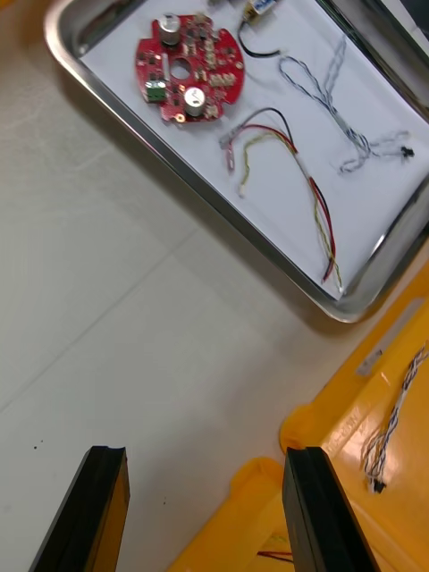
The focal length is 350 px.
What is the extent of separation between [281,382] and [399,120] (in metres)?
0.29

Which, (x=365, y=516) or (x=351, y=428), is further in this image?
(x=365, y=516)

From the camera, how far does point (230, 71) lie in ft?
0.95

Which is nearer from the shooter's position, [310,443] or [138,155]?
[310,443]

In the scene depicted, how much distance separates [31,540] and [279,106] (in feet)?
1.33

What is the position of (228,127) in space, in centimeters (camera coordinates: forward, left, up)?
(30.8, -1.9, 13.9)

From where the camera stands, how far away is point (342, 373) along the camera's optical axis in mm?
319

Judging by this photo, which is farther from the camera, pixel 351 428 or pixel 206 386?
pixel 206 386

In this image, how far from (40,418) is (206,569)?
154mm

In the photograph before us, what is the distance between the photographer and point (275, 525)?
0.768 ft

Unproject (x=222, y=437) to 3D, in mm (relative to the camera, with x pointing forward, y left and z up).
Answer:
(293, -13, -126)

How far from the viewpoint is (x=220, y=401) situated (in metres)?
0.29

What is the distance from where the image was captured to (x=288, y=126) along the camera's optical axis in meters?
0.32

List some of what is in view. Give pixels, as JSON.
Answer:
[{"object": "yellow bin", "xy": [358, 429]}]

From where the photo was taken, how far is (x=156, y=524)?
0.893 feet

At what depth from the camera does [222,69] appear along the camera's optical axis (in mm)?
289

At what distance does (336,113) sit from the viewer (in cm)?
33.6

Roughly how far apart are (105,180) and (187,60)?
0.12m
